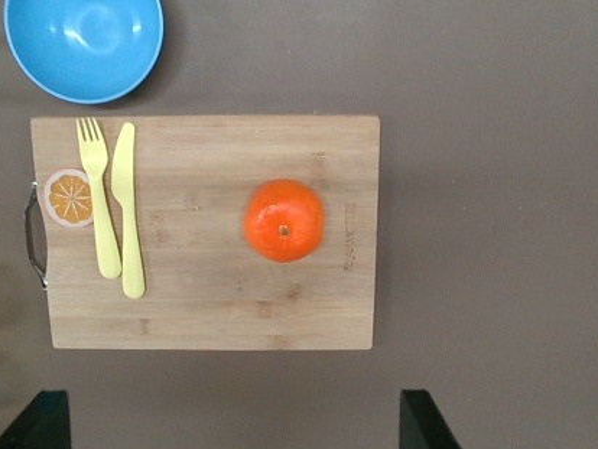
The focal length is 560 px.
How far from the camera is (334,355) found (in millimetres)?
598

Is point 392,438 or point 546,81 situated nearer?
point 546,81

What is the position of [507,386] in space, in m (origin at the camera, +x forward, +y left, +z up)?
(0.614, -0.221, -0.171)

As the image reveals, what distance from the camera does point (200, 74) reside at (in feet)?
1.699

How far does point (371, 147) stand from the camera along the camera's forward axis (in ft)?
1.735

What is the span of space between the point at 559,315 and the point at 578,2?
0.309 metres

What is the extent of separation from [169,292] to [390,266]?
0.735 feet

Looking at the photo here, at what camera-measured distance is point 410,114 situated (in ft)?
1.755

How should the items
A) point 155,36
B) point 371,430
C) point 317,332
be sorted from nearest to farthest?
point 155,36
point 317,332
point 371,430

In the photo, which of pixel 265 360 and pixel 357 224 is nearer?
pixel 357 224

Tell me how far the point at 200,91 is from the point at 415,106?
0.205 m

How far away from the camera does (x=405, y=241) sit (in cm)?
56.8

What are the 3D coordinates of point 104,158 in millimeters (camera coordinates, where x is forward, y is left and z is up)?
(519, 184, 63)

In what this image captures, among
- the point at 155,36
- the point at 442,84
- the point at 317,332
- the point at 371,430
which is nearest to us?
the point at 155,36

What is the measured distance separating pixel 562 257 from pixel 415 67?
0.806 feet

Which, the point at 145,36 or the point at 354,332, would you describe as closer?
the point at 145,36

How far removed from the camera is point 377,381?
608mm

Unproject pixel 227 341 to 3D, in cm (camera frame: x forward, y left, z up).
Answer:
(57.8, 7.3, -11.9)

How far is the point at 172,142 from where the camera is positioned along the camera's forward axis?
1.711ft

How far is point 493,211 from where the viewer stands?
563 millimetres

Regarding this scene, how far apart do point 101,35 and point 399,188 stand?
317mm

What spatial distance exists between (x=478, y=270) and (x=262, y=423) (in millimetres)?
281

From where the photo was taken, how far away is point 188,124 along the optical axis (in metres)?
0.518
